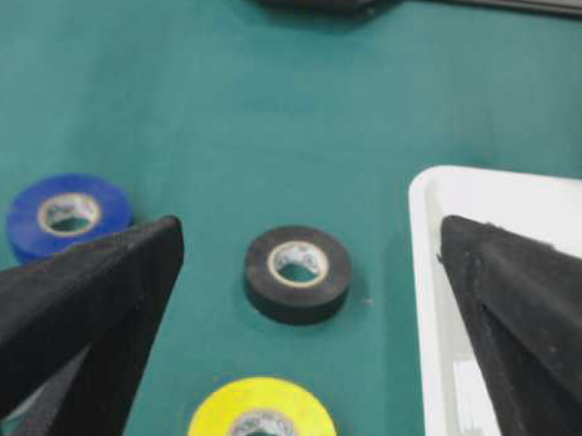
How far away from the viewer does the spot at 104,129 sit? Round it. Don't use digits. Fifty-eight centimetres.
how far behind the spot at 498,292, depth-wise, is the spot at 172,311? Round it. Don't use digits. Thirty-five centimetres.
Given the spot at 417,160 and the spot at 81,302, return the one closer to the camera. The spot at 81,302.
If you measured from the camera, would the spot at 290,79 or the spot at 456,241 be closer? The spot at 456,241.
